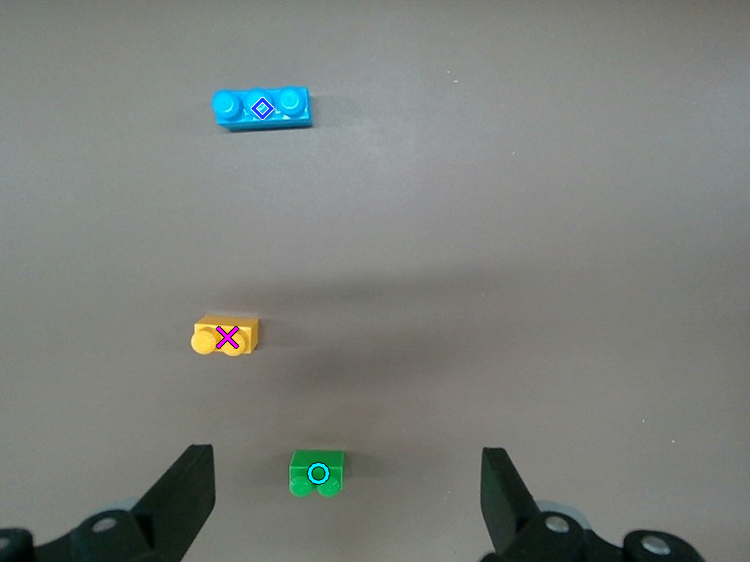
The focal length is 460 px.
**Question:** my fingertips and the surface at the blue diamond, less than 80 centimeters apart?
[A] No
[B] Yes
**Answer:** [B]

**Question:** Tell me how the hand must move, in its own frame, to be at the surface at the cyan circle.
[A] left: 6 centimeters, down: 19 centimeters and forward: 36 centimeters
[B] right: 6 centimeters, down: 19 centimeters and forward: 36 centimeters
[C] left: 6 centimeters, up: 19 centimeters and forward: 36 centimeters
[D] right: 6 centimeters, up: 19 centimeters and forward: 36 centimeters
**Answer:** [A]

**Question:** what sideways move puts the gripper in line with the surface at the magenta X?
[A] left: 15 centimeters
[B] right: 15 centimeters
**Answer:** [A]

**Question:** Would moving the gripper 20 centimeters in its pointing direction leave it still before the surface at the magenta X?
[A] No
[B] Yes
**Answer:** [B]

